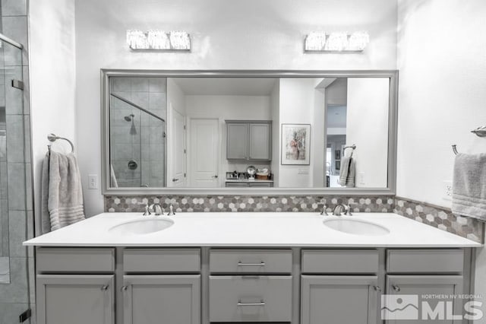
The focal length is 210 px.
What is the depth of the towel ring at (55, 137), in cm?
142.0
